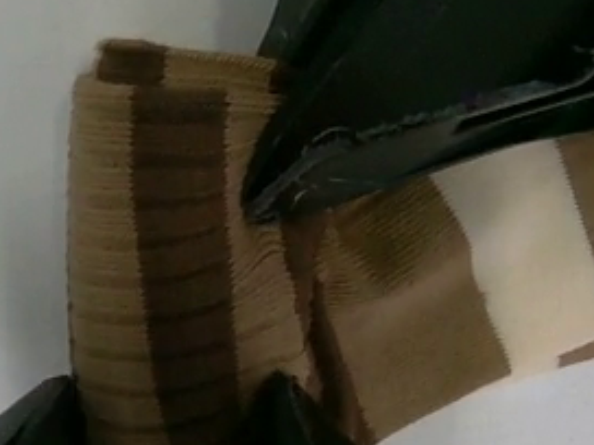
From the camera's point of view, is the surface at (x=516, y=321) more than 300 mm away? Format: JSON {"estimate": false}
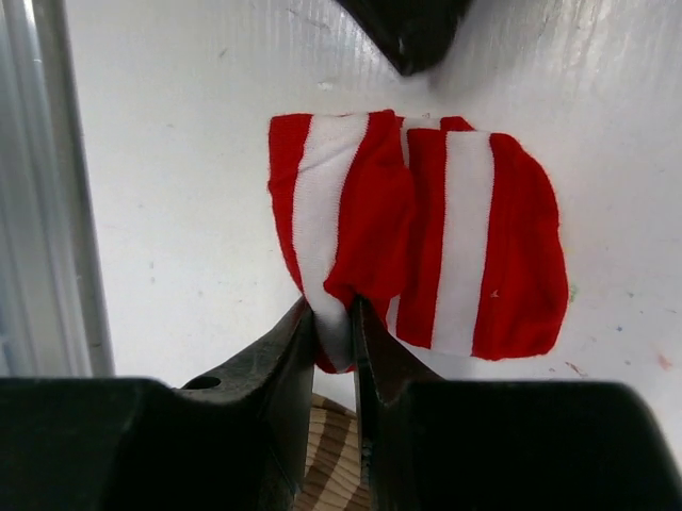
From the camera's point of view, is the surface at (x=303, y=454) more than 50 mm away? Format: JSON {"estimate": true}
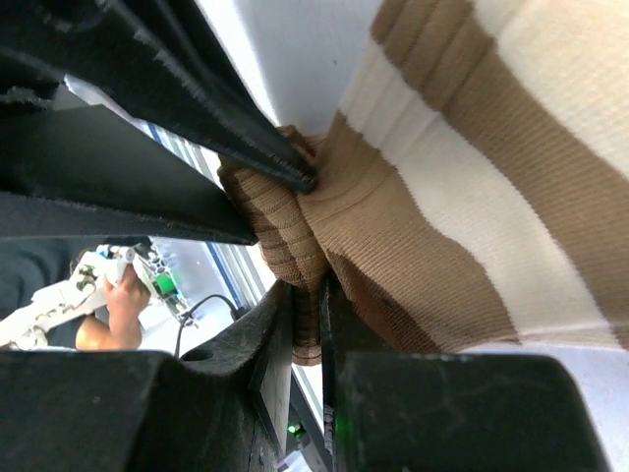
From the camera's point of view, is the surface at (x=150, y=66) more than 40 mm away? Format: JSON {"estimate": true}
